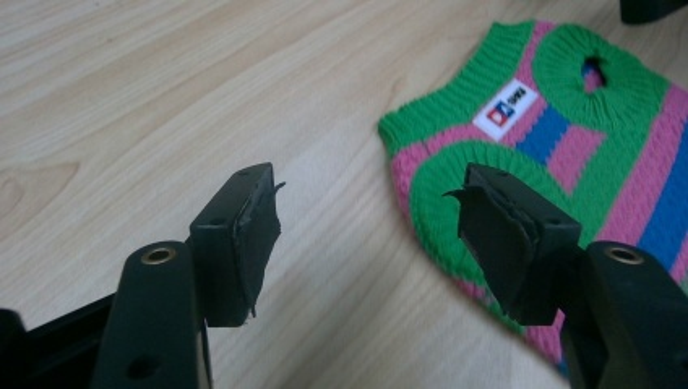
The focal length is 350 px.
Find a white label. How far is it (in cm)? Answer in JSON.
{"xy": [495, 119], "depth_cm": 16.1}
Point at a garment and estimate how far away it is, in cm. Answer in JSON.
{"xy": [580, 125], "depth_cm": 16.4}
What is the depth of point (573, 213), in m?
0.14
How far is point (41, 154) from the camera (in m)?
0.14
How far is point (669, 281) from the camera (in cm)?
6.2
